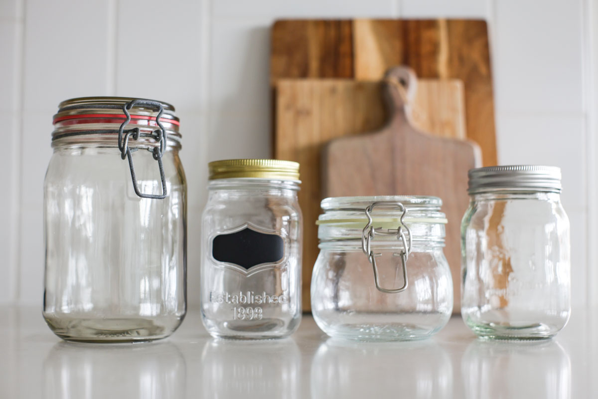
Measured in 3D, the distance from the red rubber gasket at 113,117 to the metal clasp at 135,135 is 2 cm.
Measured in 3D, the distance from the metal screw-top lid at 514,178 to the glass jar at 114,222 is 30 cm.
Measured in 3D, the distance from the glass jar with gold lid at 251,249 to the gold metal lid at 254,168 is 6 cm.
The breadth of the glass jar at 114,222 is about 10 cm.
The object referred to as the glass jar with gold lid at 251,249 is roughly 14 cm long.
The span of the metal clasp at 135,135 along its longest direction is 7 cm.
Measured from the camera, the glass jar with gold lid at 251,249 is 68 cm away.
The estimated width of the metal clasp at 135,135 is 3 cm.
